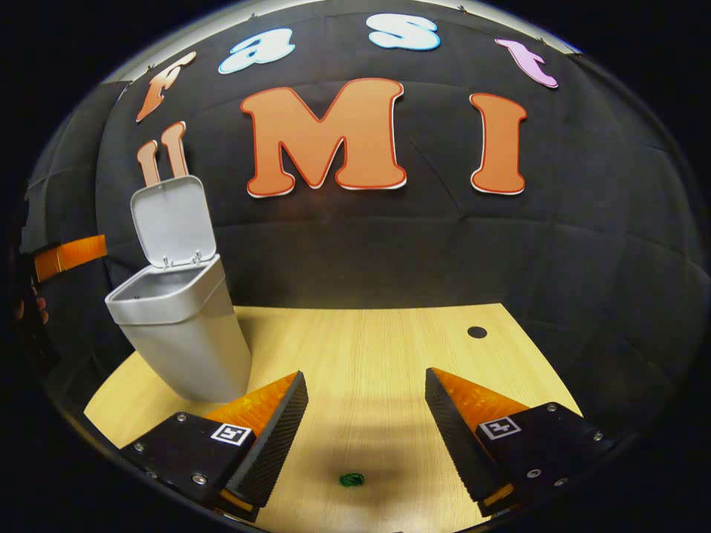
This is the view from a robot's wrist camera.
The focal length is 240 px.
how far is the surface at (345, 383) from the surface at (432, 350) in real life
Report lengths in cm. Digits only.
17.7
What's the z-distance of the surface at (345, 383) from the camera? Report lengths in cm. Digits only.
34.8
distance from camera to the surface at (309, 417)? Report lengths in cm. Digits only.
27.9
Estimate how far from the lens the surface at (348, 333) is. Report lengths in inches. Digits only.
19.2
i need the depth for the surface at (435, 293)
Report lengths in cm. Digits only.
57.0
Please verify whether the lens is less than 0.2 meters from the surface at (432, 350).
No.
